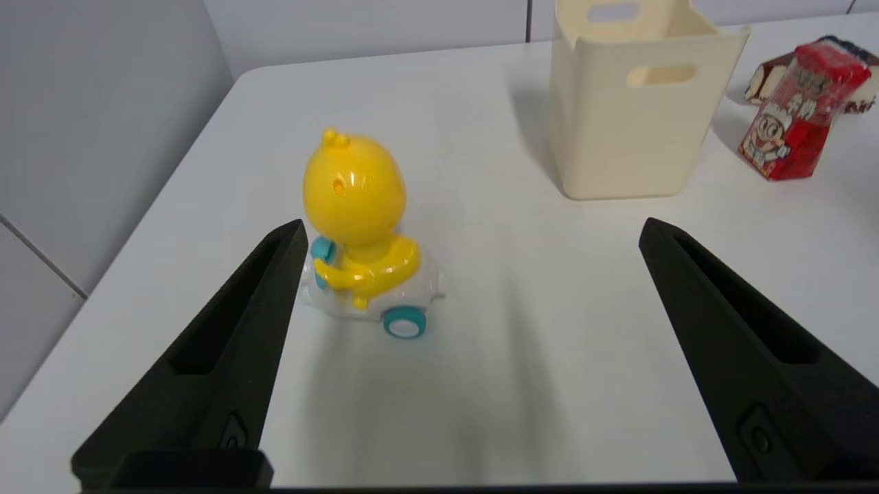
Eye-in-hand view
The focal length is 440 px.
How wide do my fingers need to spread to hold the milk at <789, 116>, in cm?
About 4.6 cm.
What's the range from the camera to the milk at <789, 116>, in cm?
About 31.8 cm.
